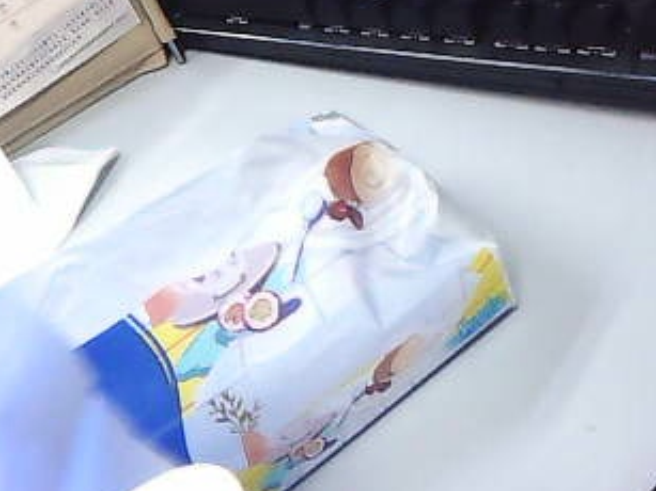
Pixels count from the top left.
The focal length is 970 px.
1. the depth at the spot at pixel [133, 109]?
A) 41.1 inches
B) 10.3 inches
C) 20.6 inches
C)
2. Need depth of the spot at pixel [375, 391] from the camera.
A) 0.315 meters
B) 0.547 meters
A)
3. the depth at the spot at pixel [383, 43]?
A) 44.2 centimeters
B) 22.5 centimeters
A)
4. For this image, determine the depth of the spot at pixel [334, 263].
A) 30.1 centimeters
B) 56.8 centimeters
A)
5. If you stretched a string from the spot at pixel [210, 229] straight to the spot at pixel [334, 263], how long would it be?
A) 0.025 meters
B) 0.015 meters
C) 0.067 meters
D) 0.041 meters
D)
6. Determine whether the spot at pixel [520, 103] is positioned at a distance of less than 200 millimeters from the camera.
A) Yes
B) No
B)
